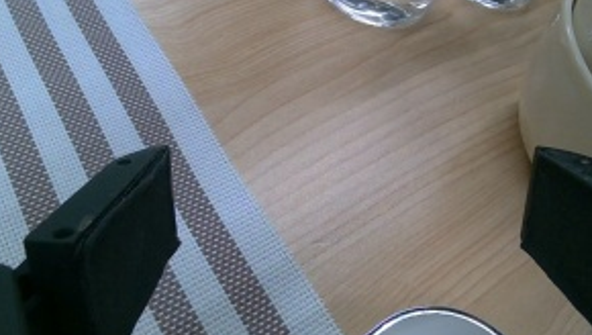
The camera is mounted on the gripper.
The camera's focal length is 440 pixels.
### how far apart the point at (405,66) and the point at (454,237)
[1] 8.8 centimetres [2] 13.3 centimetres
1

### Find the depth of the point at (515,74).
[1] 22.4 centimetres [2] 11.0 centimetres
1

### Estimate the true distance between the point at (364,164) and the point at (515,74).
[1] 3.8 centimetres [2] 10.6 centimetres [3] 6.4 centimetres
2

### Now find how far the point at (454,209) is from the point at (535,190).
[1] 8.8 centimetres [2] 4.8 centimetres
1

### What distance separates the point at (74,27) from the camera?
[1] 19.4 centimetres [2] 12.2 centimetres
1

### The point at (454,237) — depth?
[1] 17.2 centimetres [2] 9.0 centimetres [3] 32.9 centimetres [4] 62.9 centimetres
1

